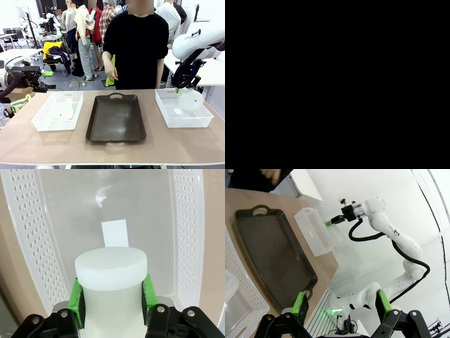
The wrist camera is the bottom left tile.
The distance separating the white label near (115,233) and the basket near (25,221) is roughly 5.0 inches.
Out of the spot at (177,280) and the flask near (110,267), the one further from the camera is the spot at (177,280).
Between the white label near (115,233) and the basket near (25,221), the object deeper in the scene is the white label.
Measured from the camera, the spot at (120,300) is 4.9 inches away.
